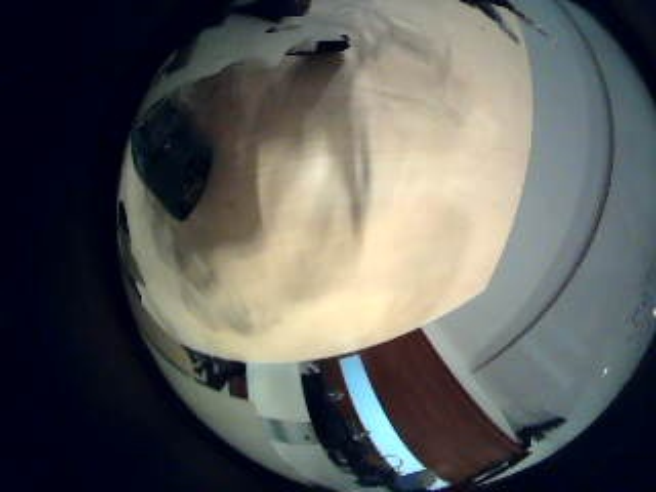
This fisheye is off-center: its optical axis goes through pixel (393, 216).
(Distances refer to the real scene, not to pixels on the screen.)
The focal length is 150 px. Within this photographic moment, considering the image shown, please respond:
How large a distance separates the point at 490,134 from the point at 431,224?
3.51 inches

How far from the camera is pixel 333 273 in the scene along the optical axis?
0.299 feet

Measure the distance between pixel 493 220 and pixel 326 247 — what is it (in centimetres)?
16.0

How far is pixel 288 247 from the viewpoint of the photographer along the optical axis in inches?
2.85

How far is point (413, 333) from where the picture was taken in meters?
1.222

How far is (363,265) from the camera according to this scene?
0.099 metres

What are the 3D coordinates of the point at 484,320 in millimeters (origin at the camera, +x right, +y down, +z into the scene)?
(539, 617, 714)

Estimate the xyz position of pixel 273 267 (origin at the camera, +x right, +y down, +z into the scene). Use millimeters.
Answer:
(-70, 30, 72)

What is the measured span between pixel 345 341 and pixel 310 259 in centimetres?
11.6

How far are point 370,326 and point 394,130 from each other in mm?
168

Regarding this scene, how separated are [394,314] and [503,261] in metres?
0.698

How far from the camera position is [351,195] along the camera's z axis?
0.255 feet

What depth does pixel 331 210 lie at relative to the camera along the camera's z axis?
7.6 cm

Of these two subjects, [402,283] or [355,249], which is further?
[402,283]

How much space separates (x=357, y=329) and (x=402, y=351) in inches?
55.73

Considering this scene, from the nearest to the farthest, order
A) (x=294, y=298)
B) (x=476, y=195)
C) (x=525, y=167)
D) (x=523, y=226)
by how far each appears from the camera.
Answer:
(x=294, y=298) < (x=476, y=195) < (x=525, y=167) < (x=523, y=226)

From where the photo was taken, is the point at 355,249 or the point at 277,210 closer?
the point at 277,210

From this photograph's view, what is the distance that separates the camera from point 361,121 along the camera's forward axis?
0.214ft

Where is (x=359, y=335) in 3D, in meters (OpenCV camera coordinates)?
(-0.035, 0.123, 0.132)

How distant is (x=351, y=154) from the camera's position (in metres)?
0.070

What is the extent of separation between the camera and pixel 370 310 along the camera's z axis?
0.397 feet

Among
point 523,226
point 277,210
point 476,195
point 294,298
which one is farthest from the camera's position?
point 523,226

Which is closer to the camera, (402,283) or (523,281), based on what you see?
(402,283)
